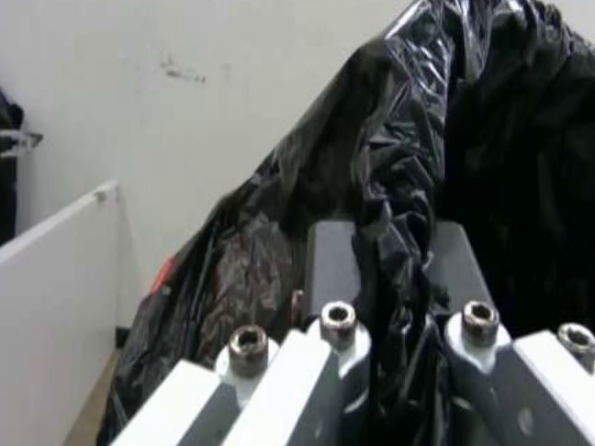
Depth reading at the black bag @ (541, 158)? Measure in m. Roughly is fine. Answer in JSON. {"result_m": 0.2}
Which has more distance from the camera: the point at (207, 156) or the point at (15, 257)? Answer in JSON. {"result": "point at (207, 156)"}
Compute the depth of the point at (236, 50) in camera coordinates. Measure in m. Roughly is fine. Answer in JSON. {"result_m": 1.3}
Give the depth of the point at (221, 62) relative to the camera. Measure in m. Roughly is fine. Answer in JSON. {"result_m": 1.3}
Measure how much further back the point at (69, 387) is relative to the point at (292, 150). Measure in m. Roughly is fine. Answer in JSON. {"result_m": 0.9}
Is the point at (124, 105) more distant from the camera than 0.7m? Answer in JSON. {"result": true}
